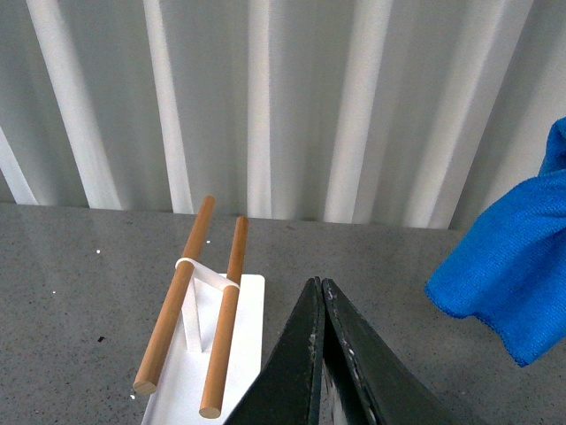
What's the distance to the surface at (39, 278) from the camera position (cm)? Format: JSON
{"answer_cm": 49.1}
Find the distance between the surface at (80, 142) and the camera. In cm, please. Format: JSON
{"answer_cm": 57.2}
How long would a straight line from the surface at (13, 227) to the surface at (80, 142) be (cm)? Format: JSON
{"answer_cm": 18.8}
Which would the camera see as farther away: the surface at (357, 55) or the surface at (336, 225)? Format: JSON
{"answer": "surface at (336, 225)"}
